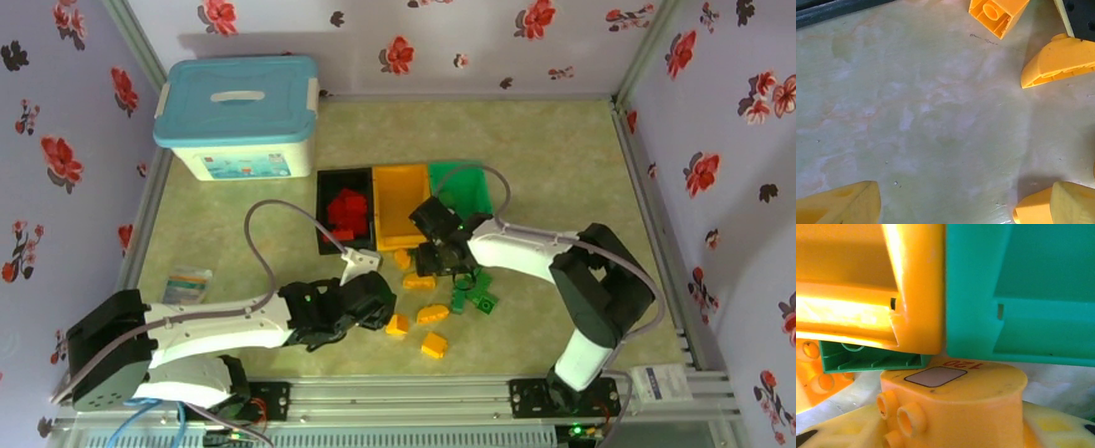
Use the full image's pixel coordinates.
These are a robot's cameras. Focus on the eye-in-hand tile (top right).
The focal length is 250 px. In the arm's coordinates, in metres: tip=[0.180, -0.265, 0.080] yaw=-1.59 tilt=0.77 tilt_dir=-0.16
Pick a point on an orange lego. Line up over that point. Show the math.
Orange lego: pixel (1033, 219)
Spot straight below the gripper: (951, 172)
Error right in the image ≈ 0.045 m
Error up in the image ≈ -0.024 m
Image right, in the arm's axes = (cos(yaw), sin(yaw)) = (cos(-1.59), sin(-1.59)) = (-0.019, -1.000)
Image up, in the arm's axes = (-sin(yaw), cos(yaw)) = (1.000, -0.019)
Move = error right × image right + error up × image up = 0.045 × (-0.019, -1.000) + (-0.024) × (1.000, -0.019) = (-0.025, -0.045) m
Target = tip + move = (0.180, -0.265) + (-0.025, -0.045) = (0.155, -0.310) m
Length of the move = √((-0.025)² + (-0.045)²) = 0.051 m
Lined up before moving (within 0.02 m)? 0.051 ≥ 0.02, so no
